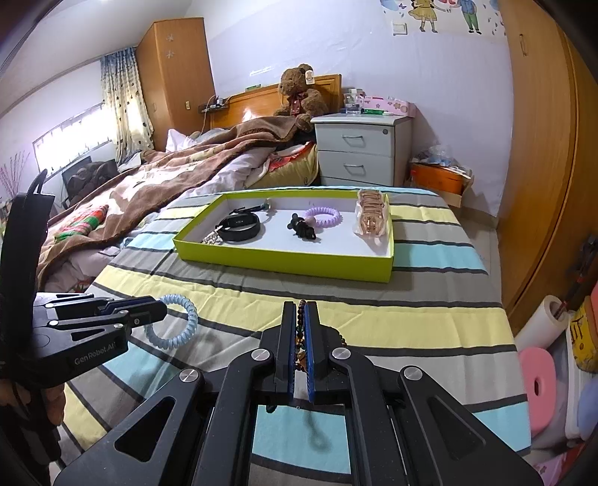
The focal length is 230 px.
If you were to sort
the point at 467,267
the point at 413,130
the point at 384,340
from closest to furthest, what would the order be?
the point at 384,340
the point at 467,267
the point at 413,130

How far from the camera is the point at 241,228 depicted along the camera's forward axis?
33.8 centimetres

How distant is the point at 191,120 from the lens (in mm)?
1819

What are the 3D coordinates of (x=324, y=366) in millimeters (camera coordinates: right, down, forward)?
(10, 41, 74)

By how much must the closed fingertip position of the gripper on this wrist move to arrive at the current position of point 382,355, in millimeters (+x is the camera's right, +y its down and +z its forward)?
(66, 46, 31)

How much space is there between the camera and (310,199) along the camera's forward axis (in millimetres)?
351

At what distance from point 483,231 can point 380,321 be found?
1325 mm

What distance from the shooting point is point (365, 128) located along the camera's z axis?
2.792ft

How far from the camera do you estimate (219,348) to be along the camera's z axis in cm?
18.3

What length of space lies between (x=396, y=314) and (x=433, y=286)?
57mm

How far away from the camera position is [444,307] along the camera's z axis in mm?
182

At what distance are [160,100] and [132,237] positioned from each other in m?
2.013

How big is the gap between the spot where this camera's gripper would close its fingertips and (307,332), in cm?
3.6

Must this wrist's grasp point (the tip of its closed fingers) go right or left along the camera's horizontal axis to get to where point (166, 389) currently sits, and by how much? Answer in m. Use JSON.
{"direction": "left", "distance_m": 0.043}

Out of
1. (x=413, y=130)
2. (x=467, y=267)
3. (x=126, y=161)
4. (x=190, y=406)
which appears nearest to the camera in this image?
(x=190, y=406)

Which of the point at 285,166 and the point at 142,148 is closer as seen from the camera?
the point at 285,166

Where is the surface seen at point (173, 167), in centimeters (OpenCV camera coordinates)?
(-76.3, -51.3, 120.3)

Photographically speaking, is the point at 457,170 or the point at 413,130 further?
the point at 413,130

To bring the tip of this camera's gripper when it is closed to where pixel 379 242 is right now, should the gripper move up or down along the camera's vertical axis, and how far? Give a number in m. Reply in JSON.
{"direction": "up", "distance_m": 0.047}

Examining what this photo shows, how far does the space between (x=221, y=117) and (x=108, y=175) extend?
133.9 centimetres

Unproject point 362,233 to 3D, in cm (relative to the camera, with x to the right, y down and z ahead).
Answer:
(7.4, -2.0, 25.6)

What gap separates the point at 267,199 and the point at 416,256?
0.807 ft

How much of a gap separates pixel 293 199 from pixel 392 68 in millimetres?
1260

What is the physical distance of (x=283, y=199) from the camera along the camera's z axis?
1.195 ft

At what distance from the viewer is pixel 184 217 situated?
418 millimetres

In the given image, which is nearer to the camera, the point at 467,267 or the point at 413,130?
the point at 467,267

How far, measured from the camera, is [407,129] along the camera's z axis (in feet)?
3.190
